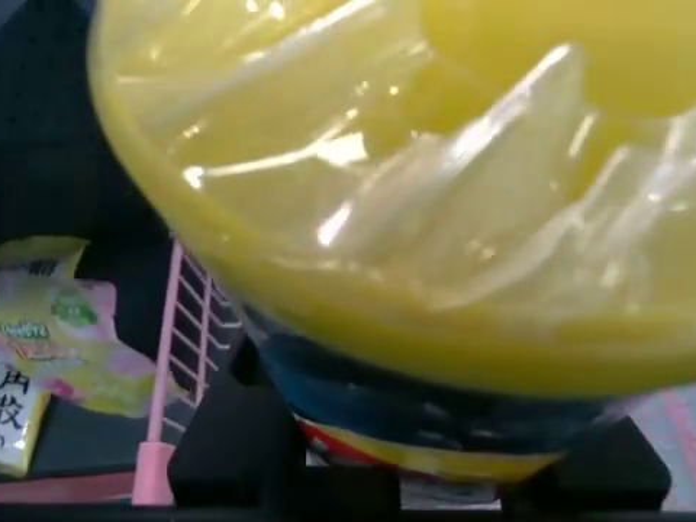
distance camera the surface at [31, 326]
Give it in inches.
Roughly 15.5 inches from the viewpoint.
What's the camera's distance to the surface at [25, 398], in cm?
Roughly 50.9 centimetres.
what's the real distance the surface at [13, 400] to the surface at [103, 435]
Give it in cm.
Just about 10.5 centimetres.
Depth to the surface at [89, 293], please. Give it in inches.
It's 14.5 inches away.
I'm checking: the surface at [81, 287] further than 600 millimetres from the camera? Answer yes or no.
no
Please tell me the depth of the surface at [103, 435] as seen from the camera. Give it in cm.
About 50.1 centimetres from the camera.
